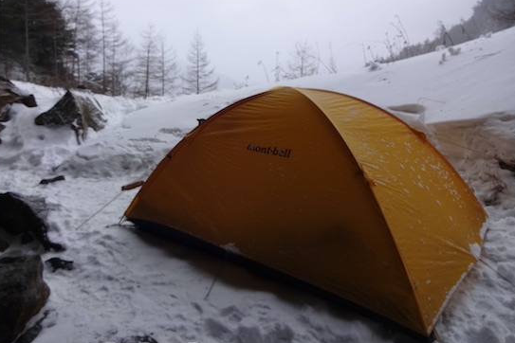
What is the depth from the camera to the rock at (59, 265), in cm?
295.7
